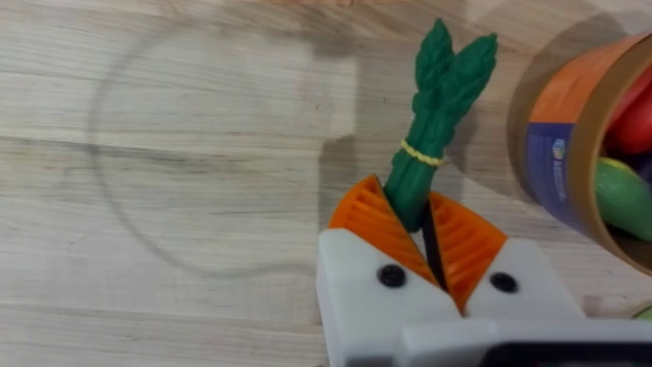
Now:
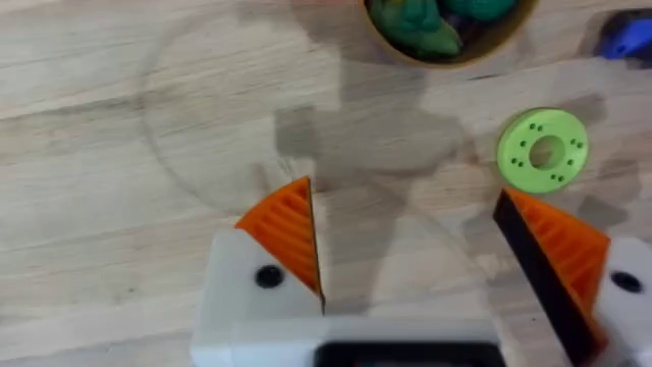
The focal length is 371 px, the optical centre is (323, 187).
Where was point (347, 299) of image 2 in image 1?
out of view
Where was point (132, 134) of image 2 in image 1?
[177, 200]
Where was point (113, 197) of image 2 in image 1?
[124, 269]
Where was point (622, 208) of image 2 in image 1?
out of view
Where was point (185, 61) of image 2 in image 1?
[277, 133]
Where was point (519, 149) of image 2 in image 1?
out of view
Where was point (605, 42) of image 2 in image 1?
out of view
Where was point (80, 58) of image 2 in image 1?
[140, 91]
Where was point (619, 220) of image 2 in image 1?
out of view
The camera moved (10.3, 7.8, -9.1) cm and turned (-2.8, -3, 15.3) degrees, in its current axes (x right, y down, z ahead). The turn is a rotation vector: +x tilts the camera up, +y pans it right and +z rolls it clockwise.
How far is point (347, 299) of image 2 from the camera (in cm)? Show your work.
Same point in image 1: out of view, so can't triangulate
Estimated depth ≈ 44.7 cm
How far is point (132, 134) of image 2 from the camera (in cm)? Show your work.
Same point in image 1: (177, 200)
Lens distortion: small
Without the rotation = (177, 200) rotated by (2.8, 3, -15.3) degrees = (205, 217)
Disparity in y = 217 - 134 = 83 px
Pixels from centre = 217 - 187 = 30 px
Depth = (focal length * move down - pixels from centre * move ahead) / disparity = (371 * 7.8 - 30 * (-9.1)) / 83 = (2893.8 - (-273)) / 83 = 3166.8 / 83 = 38.2 cm
